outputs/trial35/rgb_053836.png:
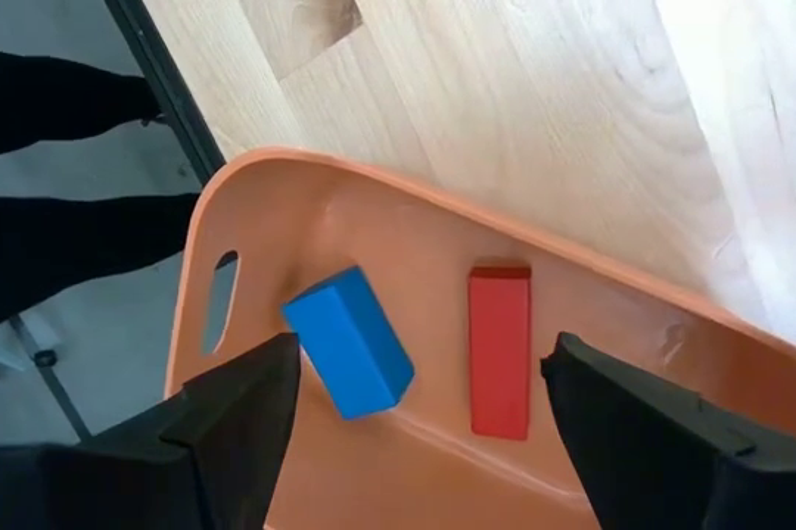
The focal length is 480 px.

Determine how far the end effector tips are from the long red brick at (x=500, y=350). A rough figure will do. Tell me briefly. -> Close to 10 cm.
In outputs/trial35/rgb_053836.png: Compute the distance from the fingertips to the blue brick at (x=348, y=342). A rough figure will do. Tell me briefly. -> About 10 cm straight-line.
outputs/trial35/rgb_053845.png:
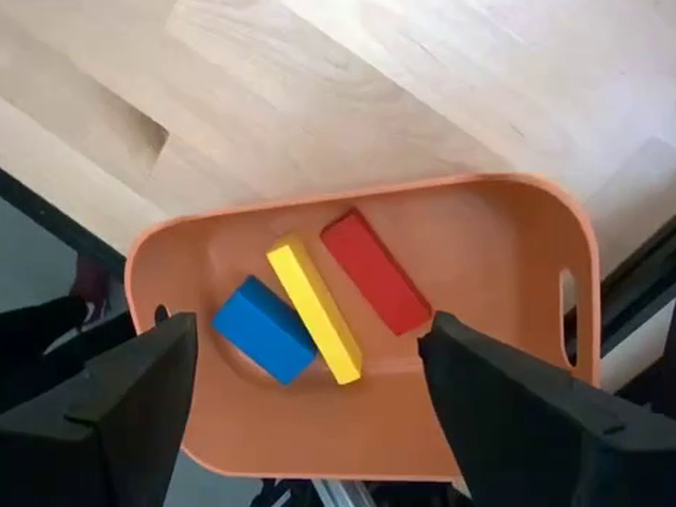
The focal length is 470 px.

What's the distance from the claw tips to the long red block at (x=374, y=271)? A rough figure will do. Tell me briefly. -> Looks like 17 cm.
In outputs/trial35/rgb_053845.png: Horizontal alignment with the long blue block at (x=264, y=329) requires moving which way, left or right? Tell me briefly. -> Hmm, left.
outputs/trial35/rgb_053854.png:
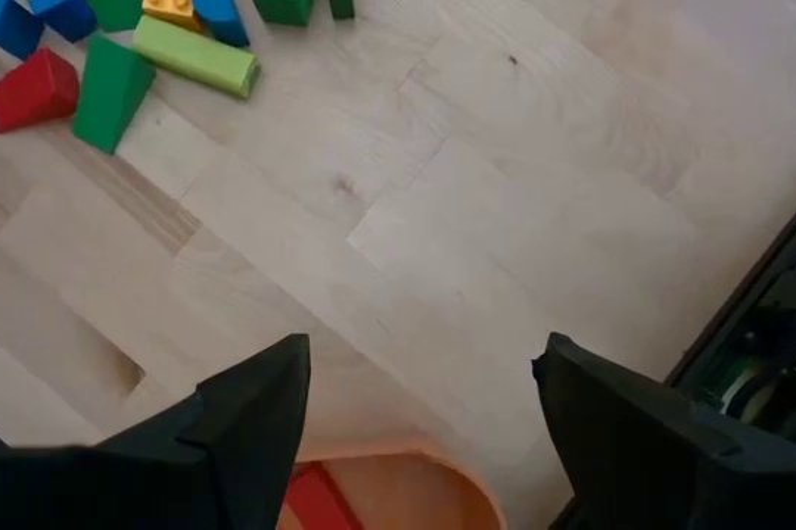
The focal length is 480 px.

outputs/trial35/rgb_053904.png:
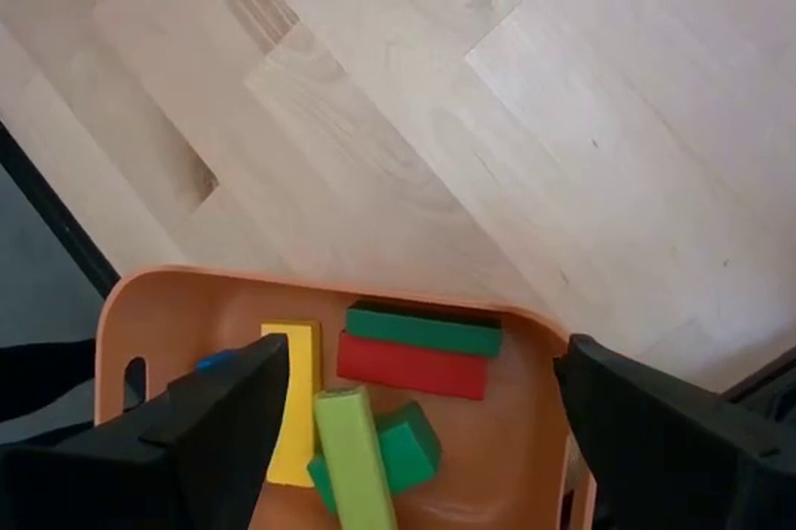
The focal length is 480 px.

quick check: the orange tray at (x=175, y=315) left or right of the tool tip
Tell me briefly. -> Left for the orange tray at (x=175, y=315).
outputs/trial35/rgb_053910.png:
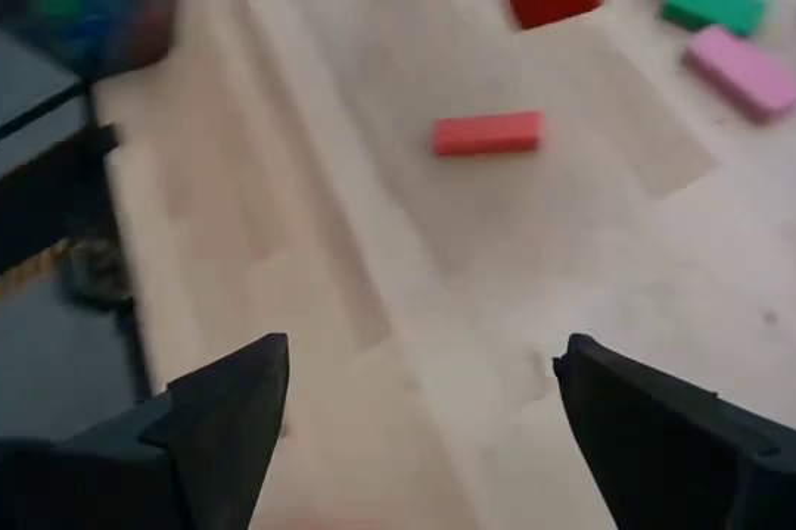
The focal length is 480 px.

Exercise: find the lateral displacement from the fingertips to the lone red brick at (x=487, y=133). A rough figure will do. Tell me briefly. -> Maybe 6 cm to the right.
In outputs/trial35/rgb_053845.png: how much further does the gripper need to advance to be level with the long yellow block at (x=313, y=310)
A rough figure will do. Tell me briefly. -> 15 cm.
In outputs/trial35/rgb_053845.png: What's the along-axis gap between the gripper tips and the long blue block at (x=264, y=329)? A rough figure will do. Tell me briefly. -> 15 cm along the approach axis.
